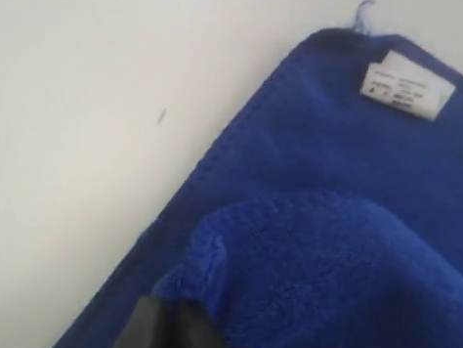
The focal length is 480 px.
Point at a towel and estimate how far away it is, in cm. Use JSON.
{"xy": [326, 278], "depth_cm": 15.9}
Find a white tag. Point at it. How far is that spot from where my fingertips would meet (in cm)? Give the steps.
Where the fingertips would meet: at (166, 335), depth ≈ 12.0 cm
White tag: at (404, 84), depth ≈ 18.3 cm
Forward = object depth - fingertip depth = 18.3 - 12.0 = 6.3 cm
Right of the fingertips ≈ 9.0 cm
Down from the fingertips ≈ -7.8 cm
Distance = √(forward² + right² + down²) = √(6.3² + 9.0² + (-7.8)²) = 13.5 cm
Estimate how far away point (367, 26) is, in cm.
19.0
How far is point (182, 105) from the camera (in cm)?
19.2
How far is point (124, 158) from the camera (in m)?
0.189
